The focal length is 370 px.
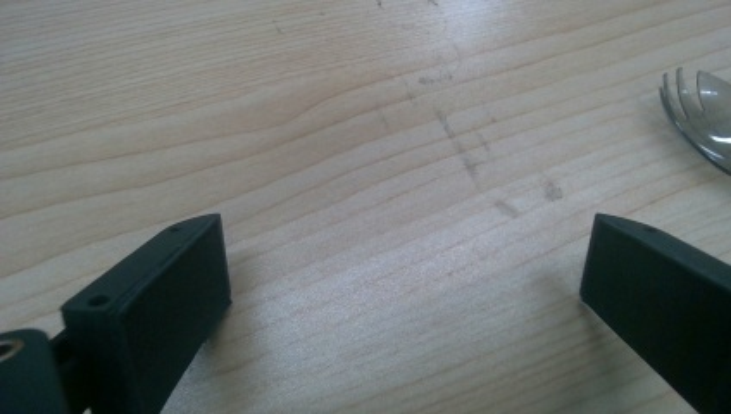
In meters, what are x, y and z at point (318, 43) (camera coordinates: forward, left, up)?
(0.143, 0.018, 0.062)

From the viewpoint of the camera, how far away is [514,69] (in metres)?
0.14

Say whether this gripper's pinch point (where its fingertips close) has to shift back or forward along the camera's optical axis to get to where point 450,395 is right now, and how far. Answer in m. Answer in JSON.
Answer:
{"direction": "back", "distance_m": 0.021}

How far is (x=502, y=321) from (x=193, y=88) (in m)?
0.13

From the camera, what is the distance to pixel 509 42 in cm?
14.5

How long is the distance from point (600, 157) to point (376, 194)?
0.248 ft

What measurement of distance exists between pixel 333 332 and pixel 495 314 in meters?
0.04

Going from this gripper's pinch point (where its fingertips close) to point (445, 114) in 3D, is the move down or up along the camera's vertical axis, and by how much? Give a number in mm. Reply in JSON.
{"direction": "up", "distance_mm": 38}

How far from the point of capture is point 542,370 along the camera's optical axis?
3.72 inches

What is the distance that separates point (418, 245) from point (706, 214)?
3.56 inches

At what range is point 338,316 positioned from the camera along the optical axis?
0.10 metres

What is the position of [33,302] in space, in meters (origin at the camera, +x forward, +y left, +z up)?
(0.100, 0.089, -0.026)

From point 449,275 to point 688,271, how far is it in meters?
0.05

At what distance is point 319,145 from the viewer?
0.12m

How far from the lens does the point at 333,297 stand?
10.2cm

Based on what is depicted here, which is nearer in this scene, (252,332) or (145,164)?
(252,332)

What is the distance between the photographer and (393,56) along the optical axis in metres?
0.14

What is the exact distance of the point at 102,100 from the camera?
0.13 m

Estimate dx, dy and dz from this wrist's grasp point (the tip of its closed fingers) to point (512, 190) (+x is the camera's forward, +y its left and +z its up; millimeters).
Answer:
(4, -36, 12)

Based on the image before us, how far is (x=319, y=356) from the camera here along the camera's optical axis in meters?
0.10

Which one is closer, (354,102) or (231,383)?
(231,383)

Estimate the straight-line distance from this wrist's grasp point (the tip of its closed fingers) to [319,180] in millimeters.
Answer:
29

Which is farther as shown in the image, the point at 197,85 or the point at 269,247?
the point at 197,85

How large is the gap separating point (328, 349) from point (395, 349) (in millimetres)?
17

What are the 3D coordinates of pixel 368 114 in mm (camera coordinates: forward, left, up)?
(128, -1, 31)
